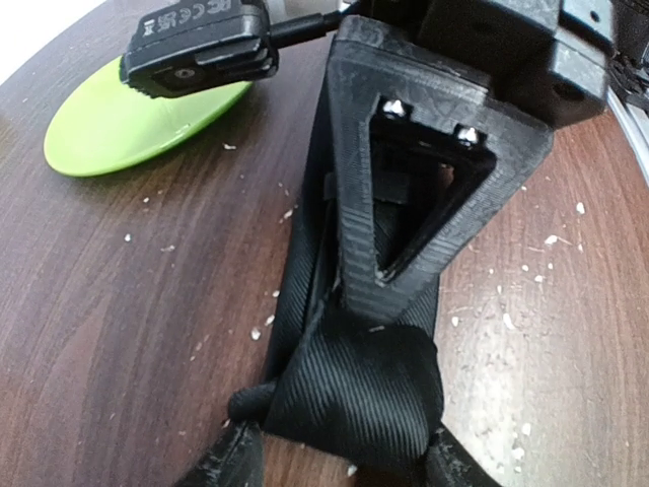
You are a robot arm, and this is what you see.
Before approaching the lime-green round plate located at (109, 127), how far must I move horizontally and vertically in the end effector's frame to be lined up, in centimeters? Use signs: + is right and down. [-14.7, -8.8]
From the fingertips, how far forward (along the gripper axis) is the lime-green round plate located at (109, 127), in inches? 5.1
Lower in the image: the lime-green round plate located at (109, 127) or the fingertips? the fingertips
